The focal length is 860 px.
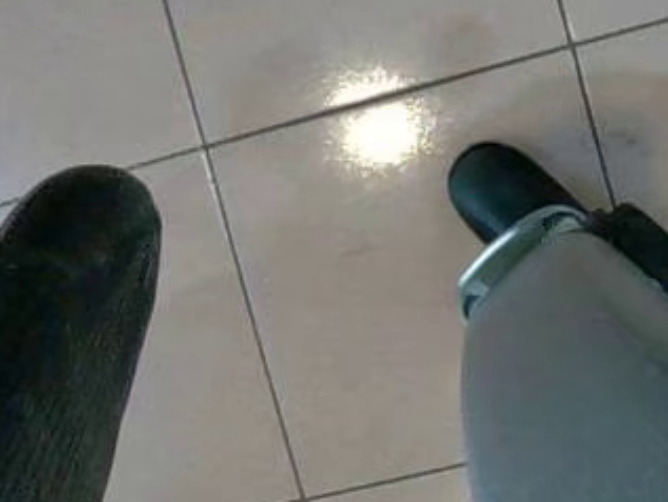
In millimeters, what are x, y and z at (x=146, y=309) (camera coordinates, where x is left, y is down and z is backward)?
(22, 7, -102)

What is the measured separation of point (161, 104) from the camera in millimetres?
657

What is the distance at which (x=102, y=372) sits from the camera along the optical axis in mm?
84

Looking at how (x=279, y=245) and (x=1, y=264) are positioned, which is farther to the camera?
(x=279, y=245)

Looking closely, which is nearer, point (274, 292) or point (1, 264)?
point (1, 264)

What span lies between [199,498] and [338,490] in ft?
0.378

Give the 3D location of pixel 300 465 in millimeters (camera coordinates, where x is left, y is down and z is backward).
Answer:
(26, 170, -702)

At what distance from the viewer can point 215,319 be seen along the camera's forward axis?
0.685 metres

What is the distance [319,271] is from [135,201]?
0.570 meters

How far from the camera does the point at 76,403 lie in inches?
3.01

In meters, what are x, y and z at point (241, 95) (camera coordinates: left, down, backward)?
(0.070, -0.118, -0.648)

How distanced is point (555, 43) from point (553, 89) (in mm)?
34

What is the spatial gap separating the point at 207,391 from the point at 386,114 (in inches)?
10.31

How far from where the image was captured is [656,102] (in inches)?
23.94

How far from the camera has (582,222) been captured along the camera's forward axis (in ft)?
0.988

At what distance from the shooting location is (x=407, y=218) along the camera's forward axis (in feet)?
2.136

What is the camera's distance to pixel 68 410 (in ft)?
0.245

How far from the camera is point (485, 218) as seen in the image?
0.622m

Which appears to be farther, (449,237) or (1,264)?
(449,237)

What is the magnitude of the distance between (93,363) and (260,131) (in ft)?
1.912

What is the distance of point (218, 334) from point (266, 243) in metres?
0.083
